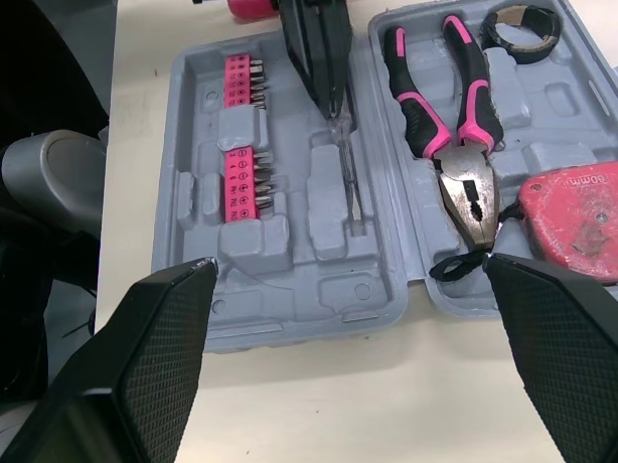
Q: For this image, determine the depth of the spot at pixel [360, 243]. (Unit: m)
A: 0.190 m
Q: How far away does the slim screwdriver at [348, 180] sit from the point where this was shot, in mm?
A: 205 mm
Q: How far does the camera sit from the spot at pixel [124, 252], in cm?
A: 21.7 cm
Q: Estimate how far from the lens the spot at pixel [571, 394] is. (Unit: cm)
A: 6.8 cm
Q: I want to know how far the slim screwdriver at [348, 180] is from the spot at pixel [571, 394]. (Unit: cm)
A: 14.9 cm
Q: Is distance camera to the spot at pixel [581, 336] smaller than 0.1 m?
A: yes
